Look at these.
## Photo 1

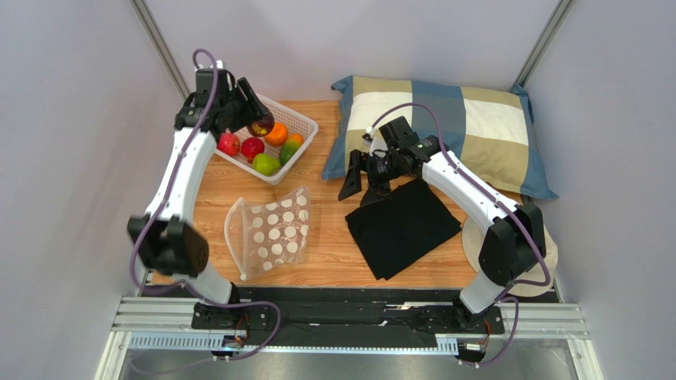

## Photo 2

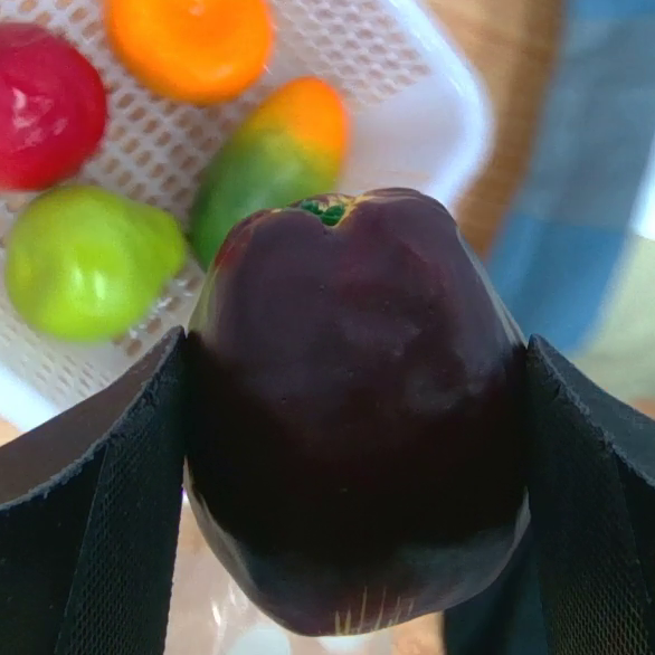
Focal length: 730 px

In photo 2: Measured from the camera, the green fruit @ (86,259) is 32cm away.
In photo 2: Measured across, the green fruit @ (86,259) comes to 7cm.
